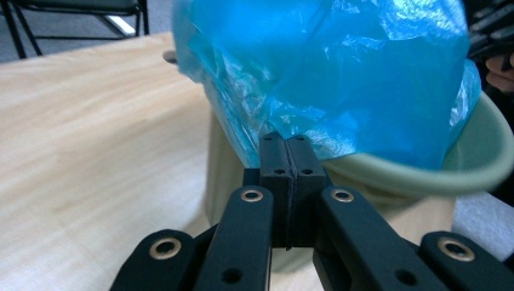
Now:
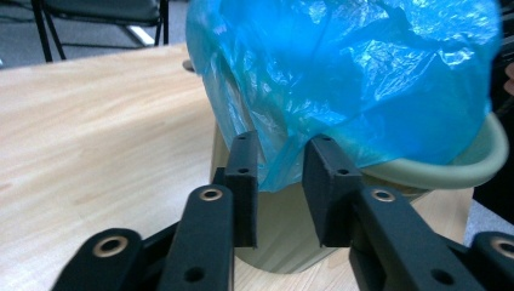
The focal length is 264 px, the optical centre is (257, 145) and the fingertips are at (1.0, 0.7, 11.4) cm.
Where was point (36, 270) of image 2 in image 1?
[15, 286]
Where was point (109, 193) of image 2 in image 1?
[91, 198]
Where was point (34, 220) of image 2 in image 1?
[10, 232]
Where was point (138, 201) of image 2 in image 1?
[123, 205]
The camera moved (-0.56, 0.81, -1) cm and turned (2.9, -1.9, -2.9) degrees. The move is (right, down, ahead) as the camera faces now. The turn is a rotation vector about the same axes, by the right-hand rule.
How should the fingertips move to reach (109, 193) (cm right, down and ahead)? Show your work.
Match in image 1: (91, 198)
Lens distortion: small, but the parallax is too slight for a reliable depth
Estimated depth ≈ 27.9 cm
Right of the camera = (x - centre x) * depth / focal length = (109 - 257) * 27.9 / 264 = -15.6 cm
Down from the camera = (y - centre y) * depth / focal length = (193 - 145) * 27.9 / 264 = 5.1 cm
From the fingertips = (right, down, depth) - fingertips = (-15.6, 5.1, 27.9) - (1.0, 0.7, 11.4) = (-16.6, 4.4, 16.5) cm
Would the fingertips close on that exact spot? no
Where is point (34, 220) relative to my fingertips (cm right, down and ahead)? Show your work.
Match in image 1: (10, 232)
Lens distortion: small
Without the rotation = (10, 232) rotated by (-2.9, 1.9, 2.9) degrees = (18, 232)
Shift in x = 18 - 34 = -16 px
Pixels from centre = 18 - 257 = -239 px
Depth = (focal length * move right - pixels from centre * move ahead) / shift = (264 * (-0.56) - (-239) * (-1)) / (-16) = (-147.84 - 239) / (-16) = -386.84 / (-16) = 24.2 cm
Right of the camera ≈ -20.6 cm
Down from the camera ≈ 6.9 cm
From the fingertips = (right, down, depth) - fingertips = (-20.6, 6.9, 24.2) - (1.0, 0.7, 11.4) = (-21.6, 6.2, 12.8) cm
Would the fingertips close on that exact spot? no
